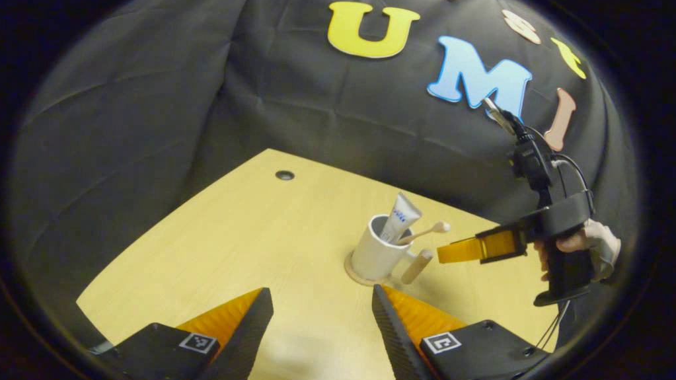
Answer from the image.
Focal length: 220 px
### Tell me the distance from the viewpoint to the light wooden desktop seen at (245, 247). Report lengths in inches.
Approximately 15.1 in.

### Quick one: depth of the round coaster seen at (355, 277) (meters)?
Roughly 0.382 m.

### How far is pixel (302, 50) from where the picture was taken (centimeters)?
Approximately 71.6 cm.

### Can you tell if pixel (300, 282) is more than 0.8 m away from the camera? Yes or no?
no

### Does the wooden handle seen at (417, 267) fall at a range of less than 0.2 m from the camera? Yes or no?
no

